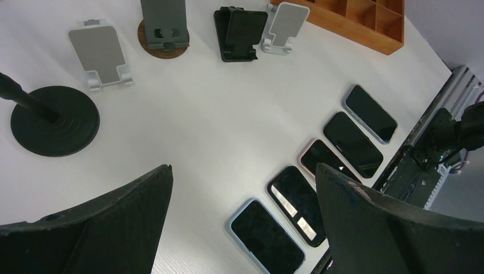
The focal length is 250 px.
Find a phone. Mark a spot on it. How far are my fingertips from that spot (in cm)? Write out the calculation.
Where the fingertips would meet: at (242, 168), depth: about 14.9 cm
Phone: at (259, 234), depth: about 43.0 cm
Forward = object depth - fingertip depth = 43.0 - 14.9 = 28.1 cm
Right of the fingertips: about 2.6 cm
Down from the fingertips: about 15.0 cm
Distance = sqrt(forward^2 + right^2 + down^2) = sqrt(28.1^2 + 2.6^2 + 15.0^2) = 32.0 cm
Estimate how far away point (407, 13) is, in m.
0.764
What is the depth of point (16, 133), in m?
0.351
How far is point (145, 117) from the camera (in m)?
0.426
